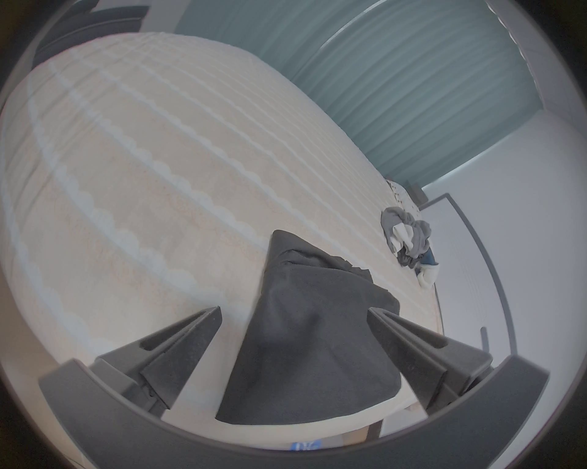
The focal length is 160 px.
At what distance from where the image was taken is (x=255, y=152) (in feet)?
0.767

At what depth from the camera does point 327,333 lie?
0.142 m

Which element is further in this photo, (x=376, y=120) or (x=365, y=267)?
(x=376, y=120)

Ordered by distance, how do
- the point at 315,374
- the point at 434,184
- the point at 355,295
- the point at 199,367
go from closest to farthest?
the point at 199,367, the point at 315,374, the point at 355,295, the point at 434,184

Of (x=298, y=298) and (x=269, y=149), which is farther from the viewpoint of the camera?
(x=269, y=149)

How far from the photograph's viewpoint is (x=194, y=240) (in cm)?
12.8

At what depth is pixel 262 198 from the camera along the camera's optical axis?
203 mm

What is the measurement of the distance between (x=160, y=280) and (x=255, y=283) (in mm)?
84

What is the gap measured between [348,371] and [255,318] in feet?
0.404

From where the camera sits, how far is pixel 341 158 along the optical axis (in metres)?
0.551

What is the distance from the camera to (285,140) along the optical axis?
12.50 inches

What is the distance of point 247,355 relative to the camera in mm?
98

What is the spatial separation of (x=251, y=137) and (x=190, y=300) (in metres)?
0.261

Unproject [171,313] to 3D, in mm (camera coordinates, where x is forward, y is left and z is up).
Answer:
(93, 90, -58)

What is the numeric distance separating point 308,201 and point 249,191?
113 millimetres

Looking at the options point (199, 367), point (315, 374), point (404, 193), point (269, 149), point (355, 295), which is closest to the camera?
point (199, 367)

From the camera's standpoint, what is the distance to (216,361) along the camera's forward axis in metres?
0.096

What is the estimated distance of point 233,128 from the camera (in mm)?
226

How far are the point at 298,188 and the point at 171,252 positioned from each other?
0.212 metres

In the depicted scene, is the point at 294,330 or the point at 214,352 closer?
the point at 214,352

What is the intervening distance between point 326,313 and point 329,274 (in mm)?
40

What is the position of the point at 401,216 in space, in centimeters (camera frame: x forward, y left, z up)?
(52.3, -40.8, 7.0)

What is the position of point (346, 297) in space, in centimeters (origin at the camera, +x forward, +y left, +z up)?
(17.1, -6.2, -7.3)
